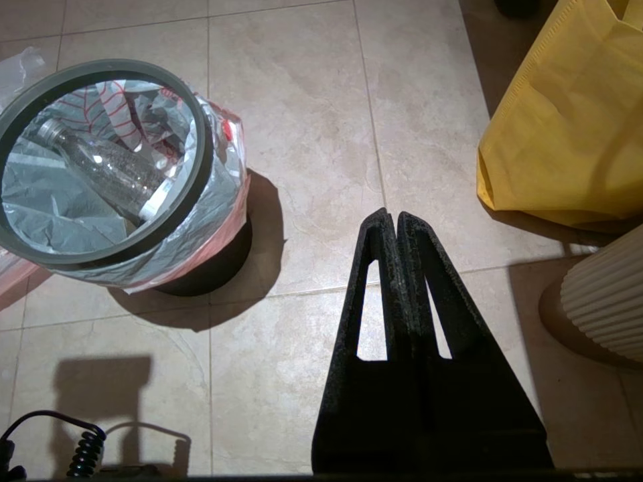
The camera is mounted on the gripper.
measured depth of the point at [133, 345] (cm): 73.4
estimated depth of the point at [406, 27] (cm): 82.5
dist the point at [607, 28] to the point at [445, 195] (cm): 37.2
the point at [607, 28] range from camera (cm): 38.2
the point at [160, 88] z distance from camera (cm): 55.2
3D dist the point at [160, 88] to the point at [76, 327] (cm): 42.9
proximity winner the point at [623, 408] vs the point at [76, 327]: point at [623, 408]
